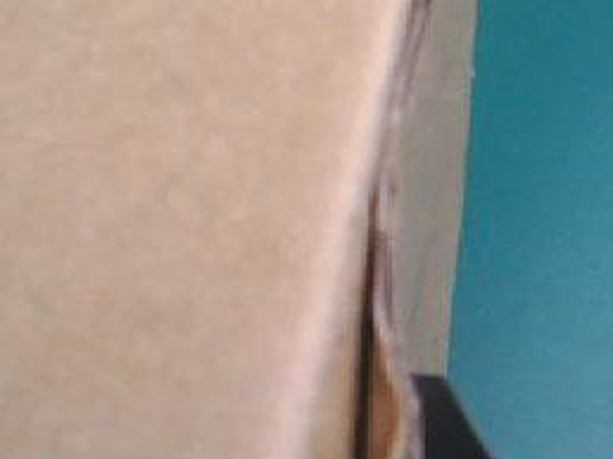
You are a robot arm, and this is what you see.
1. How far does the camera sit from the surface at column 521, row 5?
about 31.5 centimetres
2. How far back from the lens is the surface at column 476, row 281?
about 28.0 centimetres
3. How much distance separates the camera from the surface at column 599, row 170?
about 29.0 centimetres
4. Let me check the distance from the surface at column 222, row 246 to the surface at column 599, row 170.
about 21.6 centimetres
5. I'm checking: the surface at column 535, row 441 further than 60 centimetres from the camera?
no
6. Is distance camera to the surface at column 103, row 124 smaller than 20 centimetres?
yes
